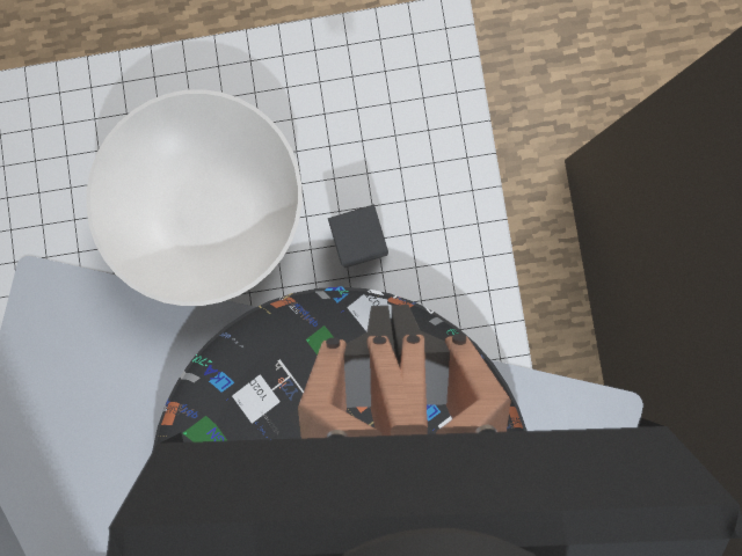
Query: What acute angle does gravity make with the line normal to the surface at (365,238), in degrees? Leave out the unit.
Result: 0
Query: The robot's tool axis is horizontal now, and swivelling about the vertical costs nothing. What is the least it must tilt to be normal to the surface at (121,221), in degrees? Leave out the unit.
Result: 38
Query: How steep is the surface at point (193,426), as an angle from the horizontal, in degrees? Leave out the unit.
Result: 33
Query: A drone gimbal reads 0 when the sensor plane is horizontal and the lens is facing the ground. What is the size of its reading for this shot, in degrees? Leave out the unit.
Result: 3
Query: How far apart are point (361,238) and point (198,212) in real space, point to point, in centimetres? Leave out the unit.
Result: 14
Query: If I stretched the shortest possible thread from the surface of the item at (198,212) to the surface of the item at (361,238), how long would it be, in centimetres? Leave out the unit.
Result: 2
